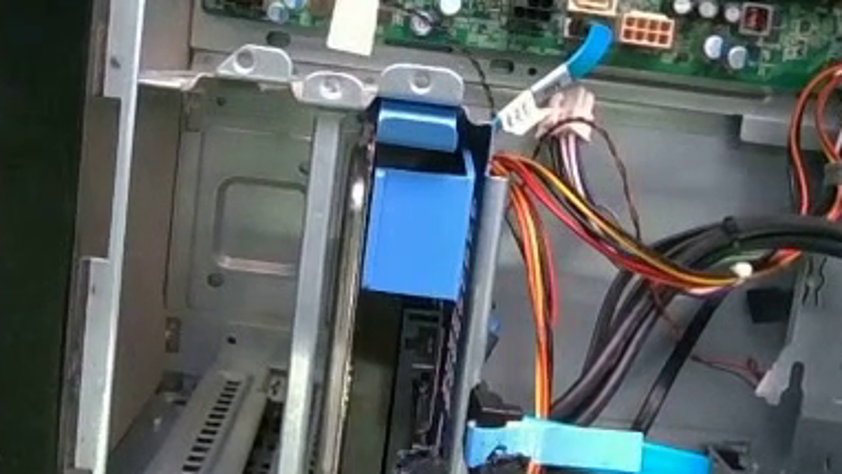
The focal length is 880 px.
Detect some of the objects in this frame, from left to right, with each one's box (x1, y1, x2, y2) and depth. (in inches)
blue plastic latch: [361, 150, 476, 302]; 7.3 in
blue plastic latch: [377, 99, 458, 152]; 6.9 in

